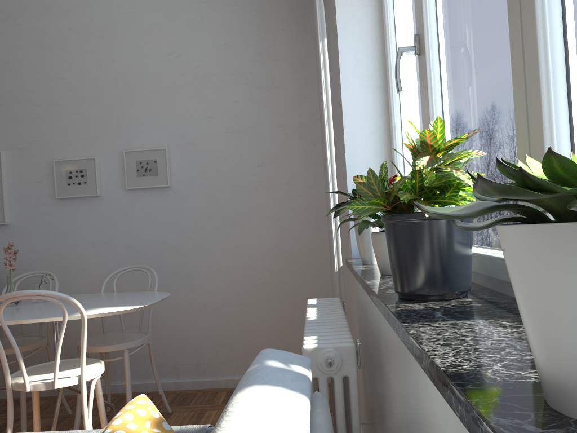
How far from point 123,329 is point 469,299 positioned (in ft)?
8.49

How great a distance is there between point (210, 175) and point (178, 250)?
1.90 ft

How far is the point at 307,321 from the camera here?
5.59 feet

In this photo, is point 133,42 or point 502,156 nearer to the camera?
point 502,156

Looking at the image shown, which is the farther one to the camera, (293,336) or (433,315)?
(293,336)

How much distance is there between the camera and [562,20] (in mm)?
805

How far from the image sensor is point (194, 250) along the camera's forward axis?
3.54 m

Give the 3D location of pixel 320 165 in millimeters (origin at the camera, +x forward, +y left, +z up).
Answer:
(3489, -222, 417)

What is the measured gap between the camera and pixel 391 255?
108 cm

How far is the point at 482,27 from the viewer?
1.17m

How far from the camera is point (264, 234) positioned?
3.51 m

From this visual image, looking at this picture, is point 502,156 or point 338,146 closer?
point 502,156

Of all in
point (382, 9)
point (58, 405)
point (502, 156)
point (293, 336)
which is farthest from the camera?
point (293, 336)

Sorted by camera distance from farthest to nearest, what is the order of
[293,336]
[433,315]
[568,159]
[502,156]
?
[293,336]
[502,156]
[433,315]
[568,159]

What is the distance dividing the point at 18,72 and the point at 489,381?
3978mm

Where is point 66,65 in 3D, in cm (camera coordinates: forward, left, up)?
(359, 159, 115)

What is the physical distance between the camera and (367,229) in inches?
76.9

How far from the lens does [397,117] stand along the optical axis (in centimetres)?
229

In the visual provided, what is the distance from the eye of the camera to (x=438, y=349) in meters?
0.65

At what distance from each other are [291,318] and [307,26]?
80.6 inches

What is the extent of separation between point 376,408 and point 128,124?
2720 mm

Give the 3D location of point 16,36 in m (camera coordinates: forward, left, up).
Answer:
(3.61, 1.96, 1.36)

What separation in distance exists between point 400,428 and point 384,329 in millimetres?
266
